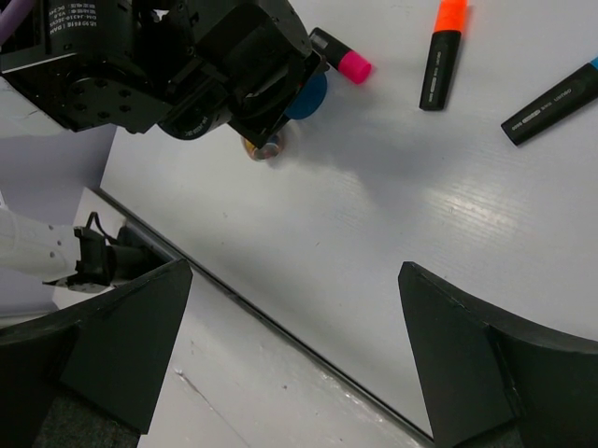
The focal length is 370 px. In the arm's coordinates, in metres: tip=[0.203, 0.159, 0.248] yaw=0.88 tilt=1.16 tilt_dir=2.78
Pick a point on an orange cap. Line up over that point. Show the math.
Orange cap: at (449, 22)
Going straight down, the gripper lands at: (453, 278)
Offset right in the image ≈ 0.019 m
Offset up in the image ≈ 0.239 m
Image right, in the arm's axes = (cos(yaw), sin(yaw)) = (cos(0.88), sin(0.88)) = (0.637, 0.771)
Image up, in the arm's axes = (-sin(yaw), cos(yaw)) = (-0.771, 0.637)
Move = offset right * image right + offset up * image up = 0.019 * (0.637, 0.771) + 0.239 * (-0.771, 0.637) = (-0.172, 0.167) m
Goal = tip + move = (0.203, 0.159) + (-0.172, 0.167) = (0.031, 0.326) m
Length of the move = sqrt((-0.172)^2 + 0.167^2) = 0.240 m
Lined up already (within 0.02 m)? 0.240 >= 0.02, so no
